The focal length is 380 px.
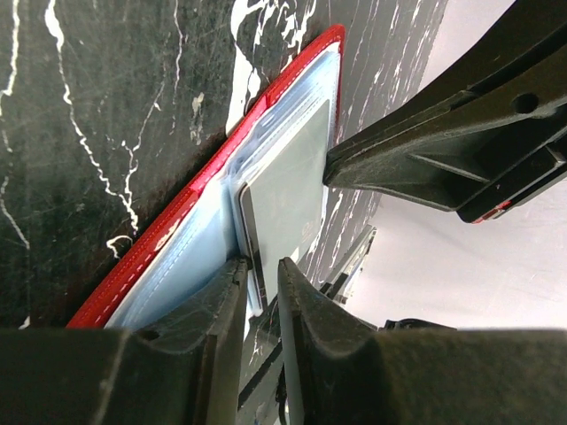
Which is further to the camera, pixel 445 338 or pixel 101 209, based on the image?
pixel 101 209

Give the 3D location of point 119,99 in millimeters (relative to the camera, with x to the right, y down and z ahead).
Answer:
(-31, -22, 72)

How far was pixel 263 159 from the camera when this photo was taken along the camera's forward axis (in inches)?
4.67

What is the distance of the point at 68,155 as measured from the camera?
65 millimetres

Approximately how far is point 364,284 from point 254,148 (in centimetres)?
65.4

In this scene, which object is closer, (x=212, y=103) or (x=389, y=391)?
(x=389, y=391)

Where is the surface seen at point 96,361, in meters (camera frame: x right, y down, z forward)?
(-0.016, 0.012, 0.031)

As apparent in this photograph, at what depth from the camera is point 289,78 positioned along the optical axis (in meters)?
0.132

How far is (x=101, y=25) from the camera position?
6.3 cm

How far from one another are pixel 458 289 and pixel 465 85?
571mm

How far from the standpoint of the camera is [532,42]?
6.04 inches

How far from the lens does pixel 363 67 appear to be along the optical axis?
23.4 cm

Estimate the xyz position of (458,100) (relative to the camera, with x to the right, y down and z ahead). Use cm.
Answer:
(7.2, -4.6, 16.1)

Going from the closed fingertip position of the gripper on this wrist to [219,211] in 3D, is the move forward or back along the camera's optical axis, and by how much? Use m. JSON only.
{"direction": "back", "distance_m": 0.033}

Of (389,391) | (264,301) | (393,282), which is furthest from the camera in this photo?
(393,282)

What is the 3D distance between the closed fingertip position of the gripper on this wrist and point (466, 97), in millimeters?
108

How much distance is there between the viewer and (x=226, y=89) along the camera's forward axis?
10.5cm

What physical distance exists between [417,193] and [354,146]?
0.050 metres

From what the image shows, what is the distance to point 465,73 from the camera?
6.40 inches

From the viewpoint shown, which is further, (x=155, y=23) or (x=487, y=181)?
(x=487, y=181)

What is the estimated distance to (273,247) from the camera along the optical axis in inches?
5.98

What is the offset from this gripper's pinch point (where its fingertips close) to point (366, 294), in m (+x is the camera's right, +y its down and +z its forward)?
(0.166, 0.137, 0.587)

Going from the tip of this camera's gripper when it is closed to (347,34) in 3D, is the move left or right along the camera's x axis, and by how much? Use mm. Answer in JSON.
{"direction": "right", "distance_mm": 40}

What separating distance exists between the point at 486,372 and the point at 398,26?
0.998 feet

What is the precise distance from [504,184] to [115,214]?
176 mm

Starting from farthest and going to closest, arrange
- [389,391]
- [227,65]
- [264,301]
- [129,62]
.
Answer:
1. [264,301]
2. [227,65]
3. [129,62]
4. [389,391]
